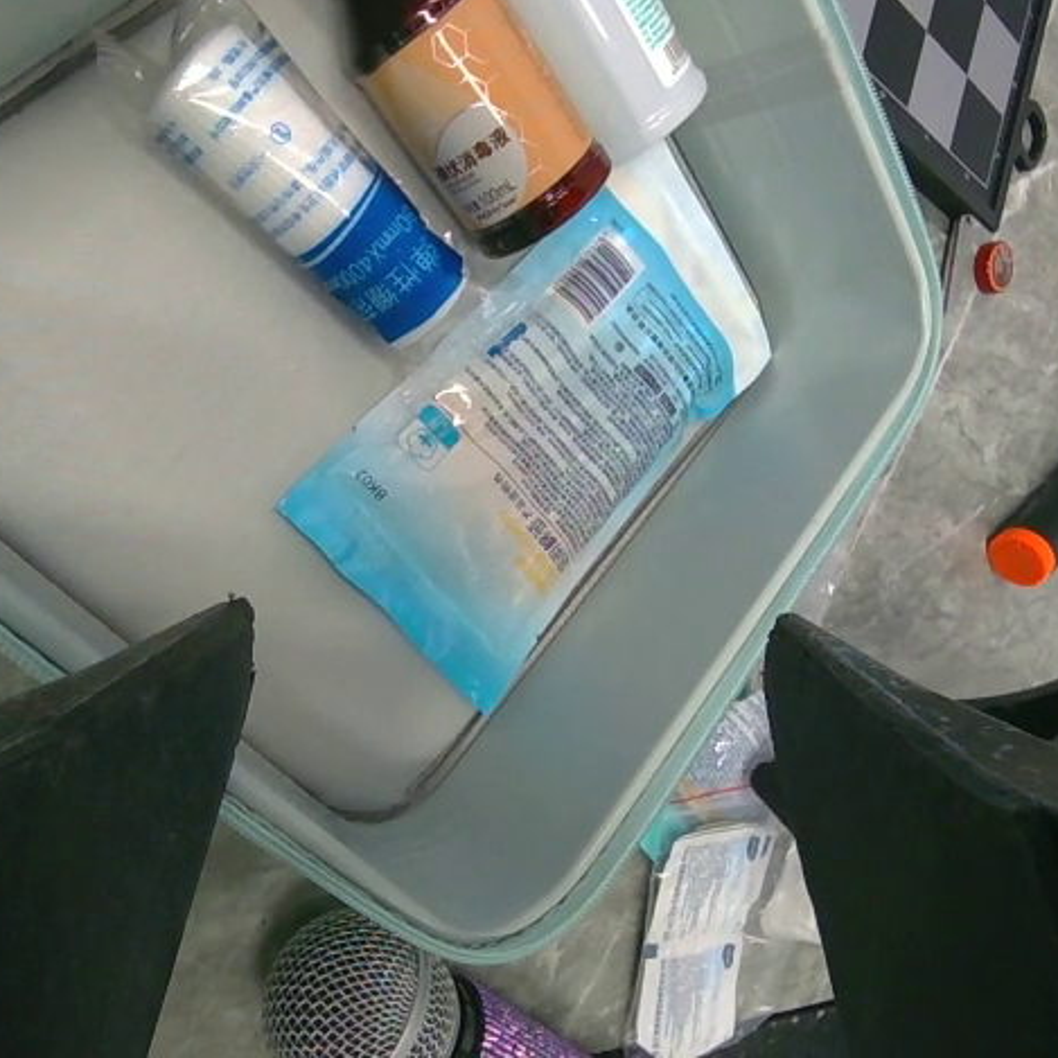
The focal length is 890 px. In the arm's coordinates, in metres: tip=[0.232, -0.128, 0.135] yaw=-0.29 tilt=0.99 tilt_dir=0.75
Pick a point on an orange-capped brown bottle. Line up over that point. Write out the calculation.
Orange-capped brown bottle: at (450, 66)
Going straight down, the gripper lands at: (262, 556)
Gap right in the image ≈ 0.033 m
Gap up in the image ≈ 0.125 m
Image right, in the arm's axes = (cos(yaw), sin(yaw)) = (cos(-0.29), sin(-0.29)) = (0.958, -0.286)
Image up, in the arm's axes = (-sin(yaw), cos(yaw)) = (0.286, 0.958)
Move = gap right * image right + gap up * image up = 0.033 * (0.958, -0.286) + 0.125 * (0.286, 0.958) = (0.067, 0.110) m
Target = tip + move = (0.232, -0.128) + (0.067, 0.110) = (0.299, -0.018) m
Length of the move = sqrt(0.067^2 + 0.110^2) = 0.129 m
Lined up before the move (within 0.02 m)? 0.129 >= 0.02, so no
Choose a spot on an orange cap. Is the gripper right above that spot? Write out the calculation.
Orange cap: at (1023, 556)
Going straight down, the gripper lands at: (262, 556)
Gap right in the image ≈ 0.399 m
Gap up in the image ≈ -0.023 m
Image right, in the arm's axes = (cos(yaw), sin(yaw)) = (cos(-0.29), sin(-0.29)) = (0.958, -0.286)
Image up, in the arm's axes = (-sin(yaw), cos(yaw)) = (0.286, 0.958)
Move = gap right * image right + gap up * image up = 0.399 * (0.958, -0.286) + (-0.023) * (0.286, 0.958) = (0.376, -0.136) m
Target = tip + move = (0.232, -0.128) + (0.376, -0.136) = (0.608, -0.264) m
Length of the move = sqrt(0.376^2 + (-0.136)^2) = 0.400 m
Lined up (within 0.02 m)? 0.400 >= 0.02, so no
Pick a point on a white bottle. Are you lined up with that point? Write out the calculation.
White bottle: at (612, 43)
Going straight down, the gripper lands at: (262, 556)
Gap right in the image ≈ 0.083 m
Gap up in the image ≈ 0.142 m
Image right, in the arm's axes = (cos(yaw), sin(yaw)) = (cos(-0.29), sin(-0.29)) = (0.958, -0.286)
Image up, in the arm's axes = (-sin(yaw), cos(yaw)) = (0.286, 0.958)
Move = gap right * image right + gap up * image up = 0.083 * (0.958, -0.286) + 0.142 * (0.286, 0.958) = (0.120, 0.112) m
Target = tip + move = (0.232, -0.128) + (0.120, 0.112) = (0.352, -0.016) m
Length of the move = sqrt(0.120^2 + 0.112^2) = 0.164 m
Lined up (within 0.02 m)? 0.164 >= 0.02, so no
